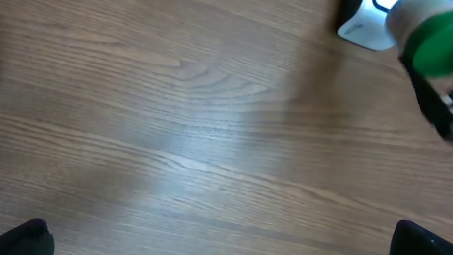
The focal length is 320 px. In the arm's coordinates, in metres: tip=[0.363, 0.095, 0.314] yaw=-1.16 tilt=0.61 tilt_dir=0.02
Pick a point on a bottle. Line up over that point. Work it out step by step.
Bottle: pixel (430, 30)
Spot straight below the gripper: (142, 176)
Error right in the image ≈ 0.249 m
Error up in the image ≈ 0.143 m
Image right, in the arm's axes = (cos(yaw), sin(yaw)) = (cos(-1.16), sin(-1.16)) = (0.399, -0.917)
Image up, in the arm's axes = (-sin(yaw), cos(yaw)) = (0.917, 0.399)
Move = error right × image right + error up × image up = 0.249 × (0.399, -0.917) + 0.143 × (0.917, 0.399) = (0.230, -0.171) m
New position = tip + move = (0.363, 0.095) + (0.230, -0.171) = (0.593, -0.076) m
Length of the move = √(0.230² + (-0.171)²) = 0.287 m
Already lined up (within 0.02 m)? 0.287 ≥ 0.02, so no
